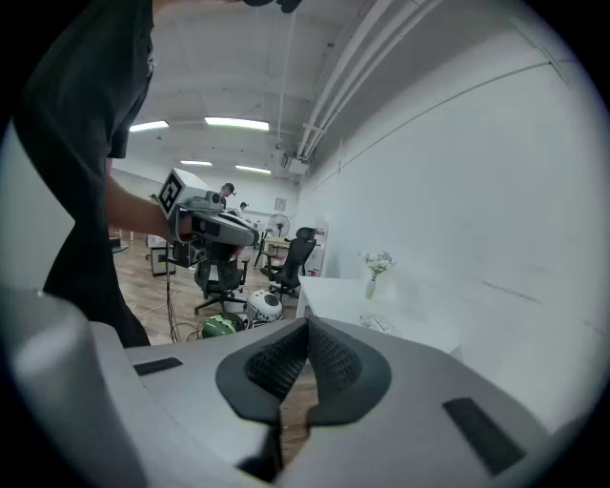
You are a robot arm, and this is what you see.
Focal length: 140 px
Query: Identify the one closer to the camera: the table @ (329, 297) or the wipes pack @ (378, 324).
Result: the wipes pack
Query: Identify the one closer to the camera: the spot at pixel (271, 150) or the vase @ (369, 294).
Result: the vase @ (369, 294)
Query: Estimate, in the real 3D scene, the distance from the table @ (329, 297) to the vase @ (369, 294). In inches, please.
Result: approximately 11.7 in
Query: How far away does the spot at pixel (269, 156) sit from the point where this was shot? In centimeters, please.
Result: approximately 452.1 cm
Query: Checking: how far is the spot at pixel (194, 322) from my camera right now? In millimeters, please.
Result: approximately 1332 mm
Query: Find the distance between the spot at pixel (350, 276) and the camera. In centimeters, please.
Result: approximately 161.7 cm
